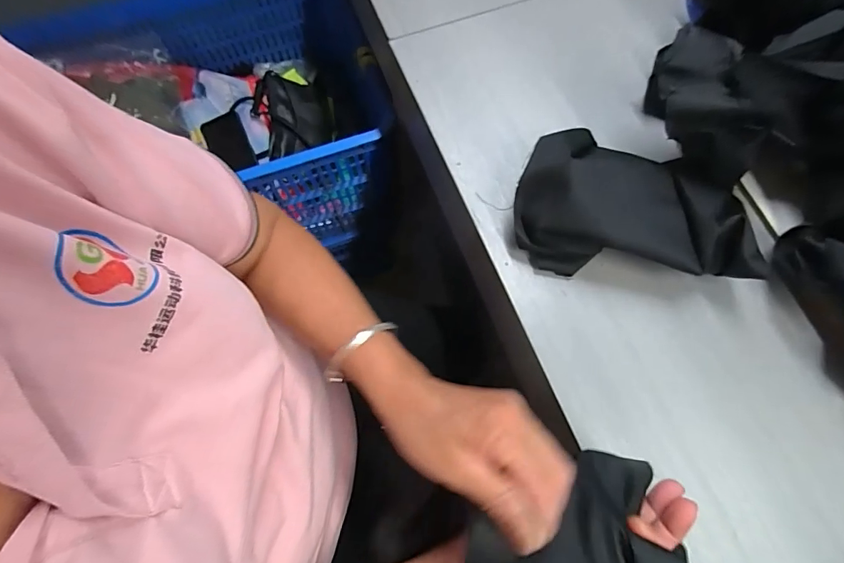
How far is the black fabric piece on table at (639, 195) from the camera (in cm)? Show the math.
Opposite edges: (512, 206), (746, 210)
Physical span ≈ 24.0 cm
Apparent span = √((746 − 512)² + (210 − 206)²) = 234 px
Focal length ≈ 440 px
Depth = focal length × physical span / apparent span = 440 × 24.0 / 234 = 45.1 cm
